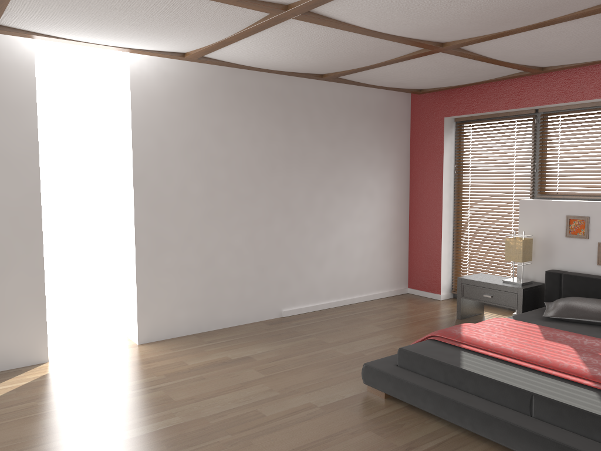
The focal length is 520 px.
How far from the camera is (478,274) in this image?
17.6 feet

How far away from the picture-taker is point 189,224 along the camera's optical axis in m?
4.65

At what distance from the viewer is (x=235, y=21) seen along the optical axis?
319 centimetres

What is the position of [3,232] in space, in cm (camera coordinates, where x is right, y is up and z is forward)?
(-216, -5, 379)

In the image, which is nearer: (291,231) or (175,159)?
(175,159)

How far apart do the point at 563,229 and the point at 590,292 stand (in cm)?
64

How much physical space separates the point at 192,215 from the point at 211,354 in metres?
1.26

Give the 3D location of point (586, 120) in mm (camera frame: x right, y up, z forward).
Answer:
(2686, 991, 4896)

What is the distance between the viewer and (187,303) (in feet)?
15.4

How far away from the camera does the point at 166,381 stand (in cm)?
363

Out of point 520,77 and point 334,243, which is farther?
point 334,243

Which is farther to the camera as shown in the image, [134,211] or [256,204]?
[256,204]

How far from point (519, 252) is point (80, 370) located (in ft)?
12.7

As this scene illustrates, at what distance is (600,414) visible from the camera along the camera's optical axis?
2.41 metres

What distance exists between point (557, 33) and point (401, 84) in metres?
1.84

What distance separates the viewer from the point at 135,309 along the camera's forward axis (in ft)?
14.6

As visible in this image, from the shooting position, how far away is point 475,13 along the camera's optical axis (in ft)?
9.50

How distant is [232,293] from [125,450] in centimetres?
234

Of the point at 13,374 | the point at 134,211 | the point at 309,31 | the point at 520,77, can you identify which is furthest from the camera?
the point at 520,77

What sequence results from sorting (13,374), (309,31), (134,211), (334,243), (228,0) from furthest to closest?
(334,243), (134,211), (13,374), (309,31), (228,0)

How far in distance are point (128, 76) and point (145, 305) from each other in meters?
1.92

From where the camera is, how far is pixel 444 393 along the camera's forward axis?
2.96 metres

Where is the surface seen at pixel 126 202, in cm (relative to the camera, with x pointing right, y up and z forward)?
(-150, 19, 449)
